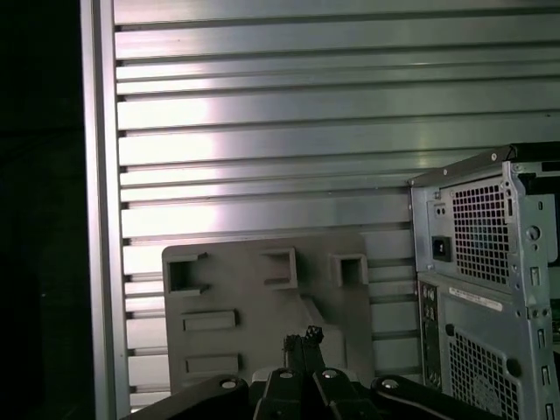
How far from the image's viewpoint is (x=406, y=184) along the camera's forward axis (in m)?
0.383

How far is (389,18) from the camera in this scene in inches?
15.33

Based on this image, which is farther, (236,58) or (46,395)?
(46,395)

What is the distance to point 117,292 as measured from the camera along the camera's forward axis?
0.372 m

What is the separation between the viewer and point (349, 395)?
0.319 ft

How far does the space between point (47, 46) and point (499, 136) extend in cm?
144.4

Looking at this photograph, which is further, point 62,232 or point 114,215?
point 62,232

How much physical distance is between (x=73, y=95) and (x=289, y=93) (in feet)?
3.741

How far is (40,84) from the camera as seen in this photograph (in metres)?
1.206

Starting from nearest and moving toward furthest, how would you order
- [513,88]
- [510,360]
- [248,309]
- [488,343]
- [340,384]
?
[340,384], [510,360], [488,343], [248,309], [513,88]

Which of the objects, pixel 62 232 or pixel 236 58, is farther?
pixel 62 232

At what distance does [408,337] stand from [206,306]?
223 millimetres

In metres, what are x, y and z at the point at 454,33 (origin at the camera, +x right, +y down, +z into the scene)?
(0.199, -0.206, 0.391)

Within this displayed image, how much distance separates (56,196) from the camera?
1195 millimetres

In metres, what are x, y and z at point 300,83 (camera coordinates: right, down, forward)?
(0.023, -0.145, 0.385)

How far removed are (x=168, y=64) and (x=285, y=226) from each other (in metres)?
0.222

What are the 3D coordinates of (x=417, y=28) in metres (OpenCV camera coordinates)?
(0.157, -0.211, 0.390)

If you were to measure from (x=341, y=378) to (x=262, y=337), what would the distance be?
10.69 inches

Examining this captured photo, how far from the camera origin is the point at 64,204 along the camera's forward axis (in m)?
1.194

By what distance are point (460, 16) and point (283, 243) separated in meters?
0.329

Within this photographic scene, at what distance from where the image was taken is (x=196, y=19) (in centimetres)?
38.5

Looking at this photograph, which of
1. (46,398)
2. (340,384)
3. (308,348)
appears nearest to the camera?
(340,384)

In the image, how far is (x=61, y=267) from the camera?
118.7cm
